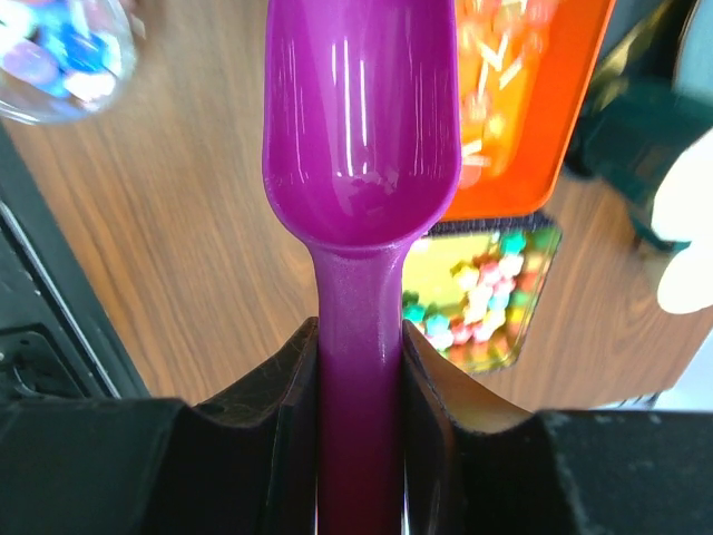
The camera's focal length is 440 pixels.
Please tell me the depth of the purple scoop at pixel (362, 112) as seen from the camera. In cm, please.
11.2
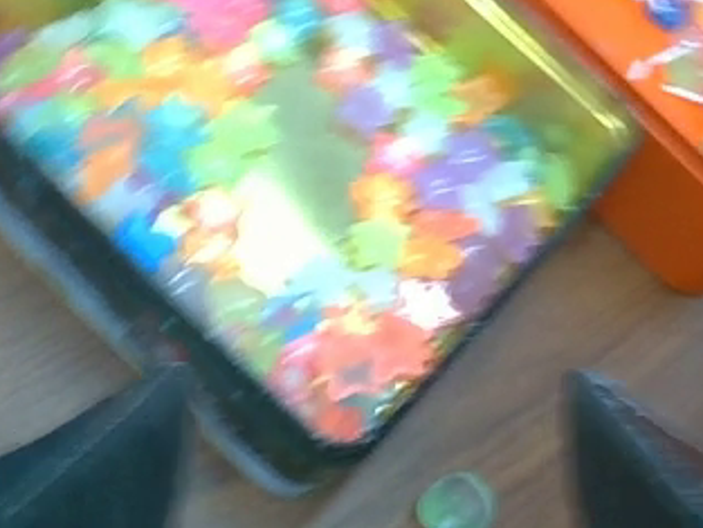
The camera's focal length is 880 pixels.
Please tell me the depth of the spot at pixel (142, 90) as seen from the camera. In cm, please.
28.9
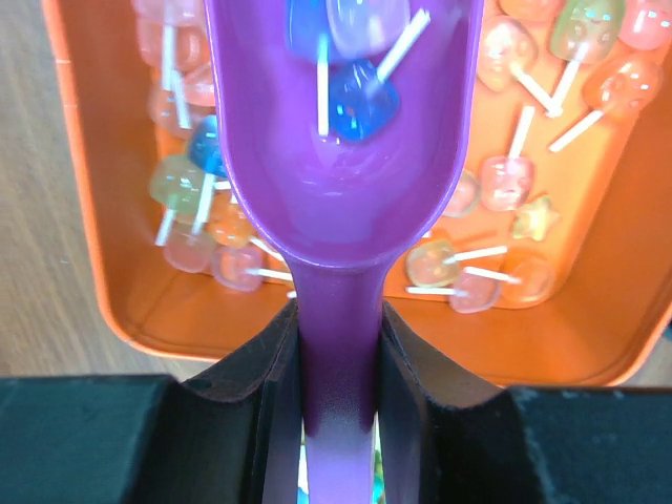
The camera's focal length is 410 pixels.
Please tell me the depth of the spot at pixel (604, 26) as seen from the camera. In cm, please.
13.8
